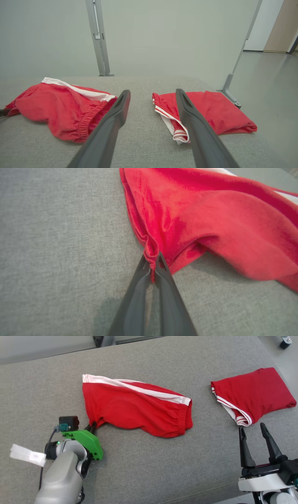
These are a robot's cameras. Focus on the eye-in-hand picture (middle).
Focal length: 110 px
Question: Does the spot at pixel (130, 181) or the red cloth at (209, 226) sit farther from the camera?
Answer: spot at pixel (130, 181)

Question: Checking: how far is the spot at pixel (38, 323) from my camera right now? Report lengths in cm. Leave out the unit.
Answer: 6.8

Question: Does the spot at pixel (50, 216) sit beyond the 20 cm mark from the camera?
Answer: No

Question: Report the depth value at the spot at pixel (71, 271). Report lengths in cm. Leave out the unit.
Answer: 8.4

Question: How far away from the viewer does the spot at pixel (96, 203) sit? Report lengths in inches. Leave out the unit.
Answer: 4.5

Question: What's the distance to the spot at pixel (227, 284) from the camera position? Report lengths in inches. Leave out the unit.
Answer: 4.0

